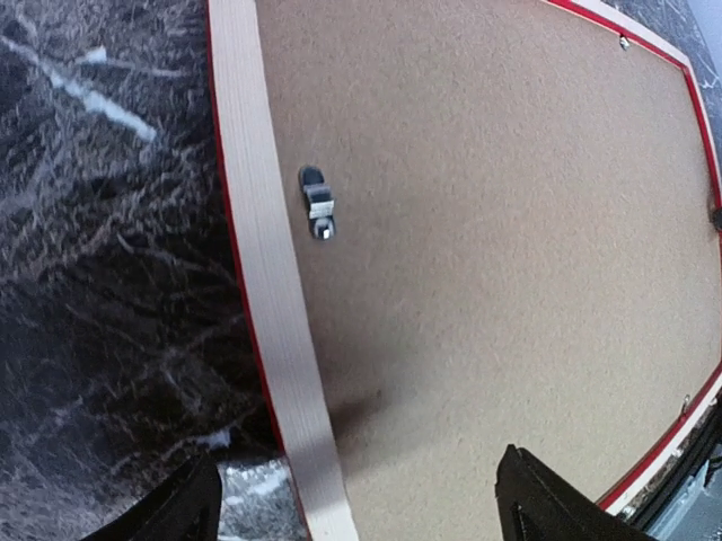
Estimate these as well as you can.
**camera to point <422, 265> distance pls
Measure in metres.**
It's roughly 0.134 metres from the lens.

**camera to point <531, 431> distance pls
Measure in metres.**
It's roughly 0.152 metres from the lens.

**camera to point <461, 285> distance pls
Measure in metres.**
It's roughly 0.139 metres from the lens.

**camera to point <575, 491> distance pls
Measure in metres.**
It's roughly 0.064 metres from the lens.

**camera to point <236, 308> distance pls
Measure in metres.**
It's roughly 0.119 metres from the lens.

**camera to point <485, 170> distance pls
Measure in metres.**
It's roughly 0.145 metres from the lens.

